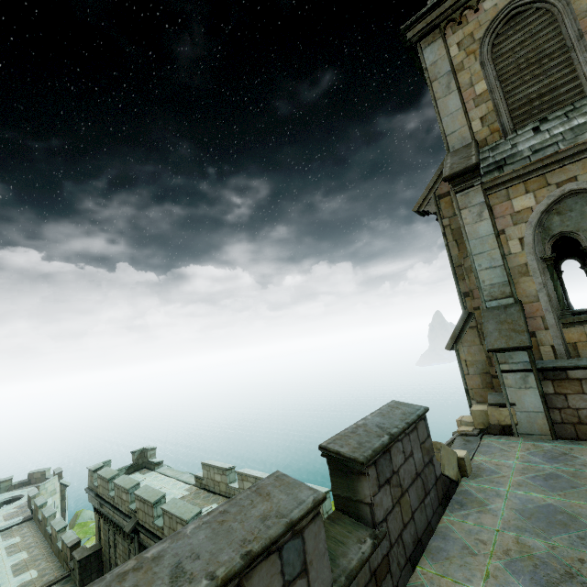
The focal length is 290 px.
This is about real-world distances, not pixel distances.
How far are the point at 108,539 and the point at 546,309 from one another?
2417cm

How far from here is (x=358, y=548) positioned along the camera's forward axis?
3.21 meters

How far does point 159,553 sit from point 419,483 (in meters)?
3.79

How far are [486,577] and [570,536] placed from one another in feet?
4.80

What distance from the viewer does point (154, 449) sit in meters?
21.6

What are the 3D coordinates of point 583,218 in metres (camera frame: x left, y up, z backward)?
(-6.91, 1.78, -6.98)

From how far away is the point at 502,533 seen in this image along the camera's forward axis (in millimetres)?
4195

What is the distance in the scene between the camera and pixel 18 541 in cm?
2359

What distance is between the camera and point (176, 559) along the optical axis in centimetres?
216

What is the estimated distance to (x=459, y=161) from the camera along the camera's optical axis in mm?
8391

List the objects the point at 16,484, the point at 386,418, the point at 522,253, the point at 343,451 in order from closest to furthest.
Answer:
1. the point at 343,451
2. the point at 386,418
3. the point at 522,253
4. the point at 16,484

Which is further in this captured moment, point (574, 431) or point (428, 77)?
point (428, 77)

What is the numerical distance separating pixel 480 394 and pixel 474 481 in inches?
158

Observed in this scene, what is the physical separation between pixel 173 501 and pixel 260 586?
1312 centimetres

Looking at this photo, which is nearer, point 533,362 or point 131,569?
point 131,569

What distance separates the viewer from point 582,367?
648 centimetres

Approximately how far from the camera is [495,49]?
884 centimetres

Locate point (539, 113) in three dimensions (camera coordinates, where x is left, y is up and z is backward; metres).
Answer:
(-6.84, 5.00, -8.15)

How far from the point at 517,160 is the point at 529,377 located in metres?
5.56

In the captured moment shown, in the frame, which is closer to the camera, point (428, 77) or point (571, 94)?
point (571, 94)

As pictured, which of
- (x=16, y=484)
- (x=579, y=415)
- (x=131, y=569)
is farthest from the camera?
(x=16, y=484)

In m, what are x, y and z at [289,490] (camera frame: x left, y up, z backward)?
(0.04, -1.97, -2.95)

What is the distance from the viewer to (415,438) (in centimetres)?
470
